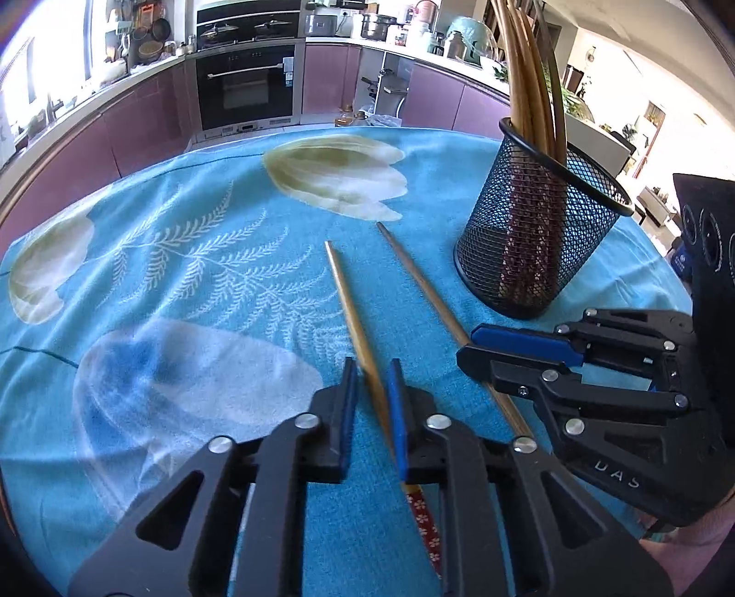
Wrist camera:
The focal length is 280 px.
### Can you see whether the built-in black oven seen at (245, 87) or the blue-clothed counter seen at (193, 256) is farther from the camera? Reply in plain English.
The more distant is the built-in black oven.

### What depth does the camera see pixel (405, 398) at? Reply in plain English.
It's roughly 93 millimetres from the lens.

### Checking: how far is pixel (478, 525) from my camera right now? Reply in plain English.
Roughly 41 millimetres from the viewpoint.

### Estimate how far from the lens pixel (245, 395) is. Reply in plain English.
114 millimetres.

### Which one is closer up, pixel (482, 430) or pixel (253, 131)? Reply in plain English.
The closer one is pixel (482, 430).

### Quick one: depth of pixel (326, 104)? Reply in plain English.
About 1928 millimetres.

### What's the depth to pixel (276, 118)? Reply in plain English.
It's 1870 millimetres away.

